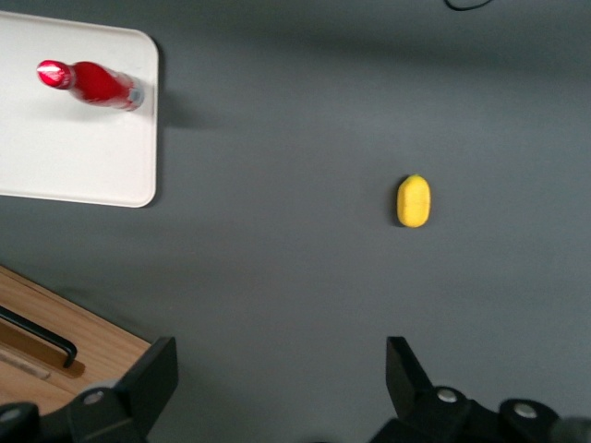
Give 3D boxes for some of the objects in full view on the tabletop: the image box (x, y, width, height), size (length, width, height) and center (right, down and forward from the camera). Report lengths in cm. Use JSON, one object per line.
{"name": "yellow mango", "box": [397, 174, 34, 54], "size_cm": [8.2, 4.7, 4.9], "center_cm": [19.1, -3.5, 58.5]}

